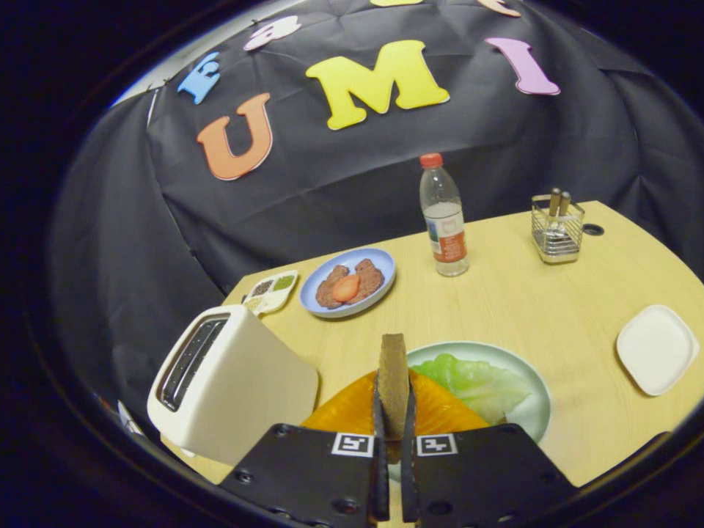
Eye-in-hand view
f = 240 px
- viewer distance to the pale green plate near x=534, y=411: 13 cm
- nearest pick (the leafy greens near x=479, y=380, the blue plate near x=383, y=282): the leafy greens
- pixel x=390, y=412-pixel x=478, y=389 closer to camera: pixel x=390, y=412
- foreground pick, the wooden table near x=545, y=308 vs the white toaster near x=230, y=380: the white toaster
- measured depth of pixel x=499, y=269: 36 cm
